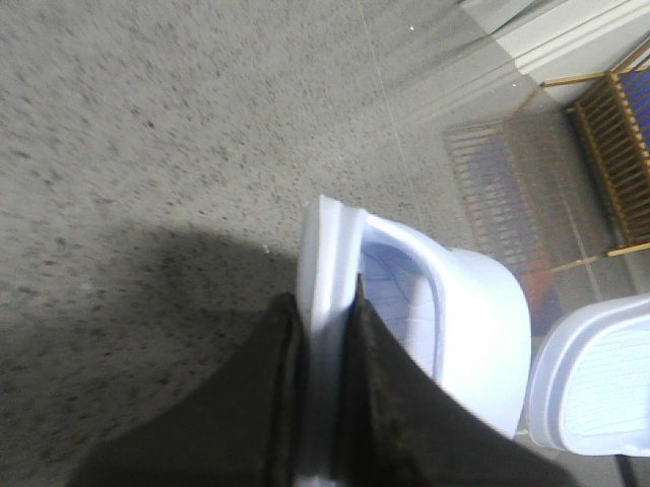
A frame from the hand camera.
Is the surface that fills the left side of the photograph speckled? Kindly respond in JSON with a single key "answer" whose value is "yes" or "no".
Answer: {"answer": "yes"}
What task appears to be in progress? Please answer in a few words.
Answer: Grasping a white object by its edge.
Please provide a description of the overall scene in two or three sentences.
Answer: A dark gripper, blurred at the bottom of the view, is positioned around the edge of a smooth white object above a speckled grey surface. Another white, rounded object is partly visible at the right edge. In the upper right background there is a yellowish-brown slatted structure.
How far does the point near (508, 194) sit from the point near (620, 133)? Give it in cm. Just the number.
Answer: 72.1
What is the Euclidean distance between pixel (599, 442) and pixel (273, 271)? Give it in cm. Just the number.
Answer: 21.7
